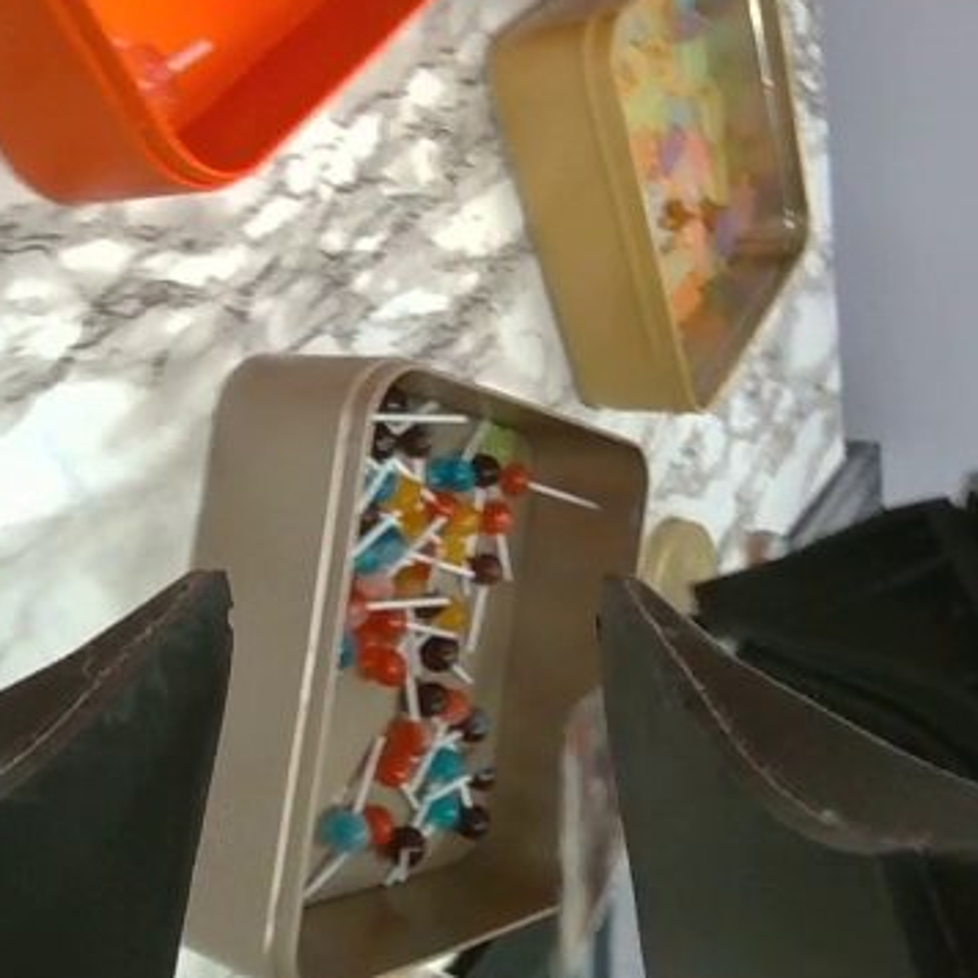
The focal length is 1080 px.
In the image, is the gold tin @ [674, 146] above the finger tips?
yes
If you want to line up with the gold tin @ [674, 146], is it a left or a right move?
right
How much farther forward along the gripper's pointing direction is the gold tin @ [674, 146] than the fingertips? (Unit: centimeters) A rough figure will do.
roughly 39 centimeters
